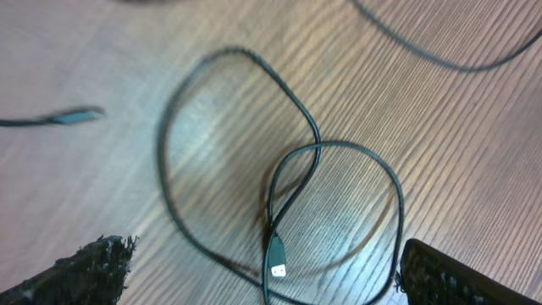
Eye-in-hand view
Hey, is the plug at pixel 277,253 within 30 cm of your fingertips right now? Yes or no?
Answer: yes
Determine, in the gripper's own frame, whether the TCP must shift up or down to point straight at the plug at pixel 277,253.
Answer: down
